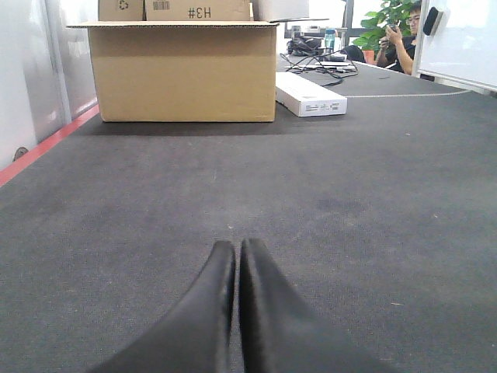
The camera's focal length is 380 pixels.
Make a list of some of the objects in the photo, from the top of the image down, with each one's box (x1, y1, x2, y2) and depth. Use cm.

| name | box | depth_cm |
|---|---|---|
| whiteboard | [415, 0, 497, 91] | 146.0 |
| black whiteboard eraser | [423, 7, 443, 36] | 160.9 |
| brown cardboard box | [76, 21, 276, 122] | 94.7 |
| black cable | [280, 51, 359, 87] | 209.9 |
| white box | [276, 72, 347, 117] | 108.0 |

